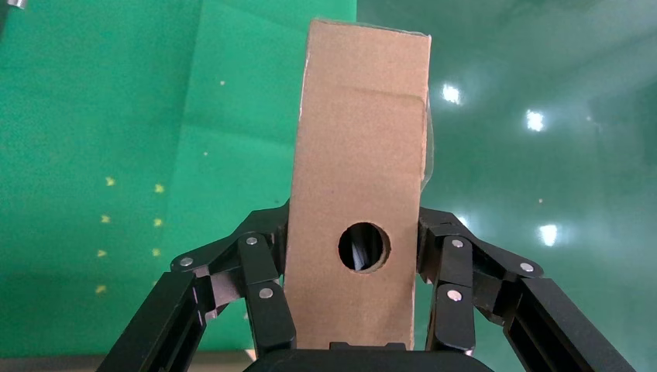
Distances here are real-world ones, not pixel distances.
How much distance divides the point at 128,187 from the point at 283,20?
1.421ft

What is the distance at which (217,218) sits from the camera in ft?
1.899

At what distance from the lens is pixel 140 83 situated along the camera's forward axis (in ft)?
1.864

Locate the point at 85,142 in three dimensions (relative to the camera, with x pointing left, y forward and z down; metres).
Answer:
(0.385, 0.526, -0.074)

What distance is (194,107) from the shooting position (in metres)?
0.594

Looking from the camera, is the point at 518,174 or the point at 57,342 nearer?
the point at 57,342

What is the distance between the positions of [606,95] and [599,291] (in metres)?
0.583

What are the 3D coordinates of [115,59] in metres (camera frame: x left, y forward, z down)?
(0.358, 0.558, -0.218)

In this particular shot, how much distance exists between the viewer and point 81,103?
53.3 cm

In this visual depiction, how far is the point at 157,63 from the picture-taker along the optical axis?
58.2cm

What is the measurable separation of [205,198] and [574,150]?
954 millimetres

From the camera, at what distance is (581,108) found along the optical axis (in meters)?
0.962

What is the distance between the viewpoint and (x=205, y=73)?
0.610 meters

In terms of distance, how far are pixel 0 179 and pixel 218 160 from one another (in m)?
0.300

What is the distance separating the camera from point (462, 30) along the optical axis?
0.877 metres

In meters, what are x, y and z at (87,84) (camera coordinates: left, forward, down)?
(0.391, 0.539, -0.171)

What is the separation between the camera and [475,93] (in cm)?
85.1

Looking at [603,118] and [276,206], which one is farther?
[603,118]

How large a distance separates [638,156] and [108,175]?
1.374 meters

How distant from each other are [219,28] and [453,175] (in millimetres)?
584

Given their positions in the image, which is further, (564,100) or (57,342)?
(564,100)
